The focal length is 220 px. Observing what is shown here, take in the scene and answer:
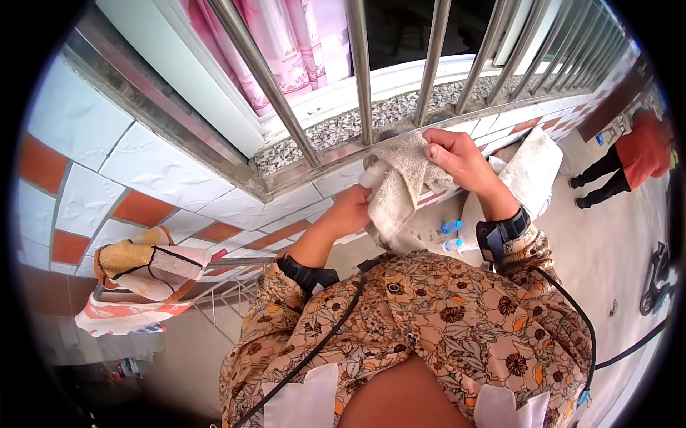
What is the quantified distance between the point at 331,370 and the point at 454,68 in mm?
625

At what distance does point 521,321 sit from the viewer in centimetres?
14.2

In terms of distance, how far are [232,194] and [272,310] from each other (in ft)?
0.64

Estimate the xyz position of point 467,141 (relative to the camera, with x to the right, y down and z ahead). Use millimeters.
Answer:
(139, -91, 222)

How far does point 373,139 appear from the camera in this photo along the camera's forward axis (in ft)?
1.28

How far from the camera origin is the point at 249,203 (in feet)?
1.24

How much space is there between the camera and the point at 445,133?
9.30 inches

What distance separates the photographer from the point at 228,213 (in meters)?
0.37

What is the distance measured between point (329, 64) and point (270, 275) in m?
0.41

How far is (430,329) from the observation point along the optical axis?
17.8cm

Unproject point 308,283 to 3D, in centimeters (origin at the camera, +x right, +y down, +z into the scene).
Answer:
(-6.3, 10.1, 32.2)

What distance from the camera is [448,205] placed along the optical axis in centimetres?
132.3

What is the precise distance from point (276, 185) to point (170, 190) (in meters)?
0.20

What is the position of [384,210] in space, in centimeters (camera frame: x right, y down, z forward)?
(4.2, -0.9, 26.4)

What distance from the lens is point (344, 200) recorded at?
0.999 ft

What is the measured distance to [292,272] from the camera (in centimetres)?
31.0
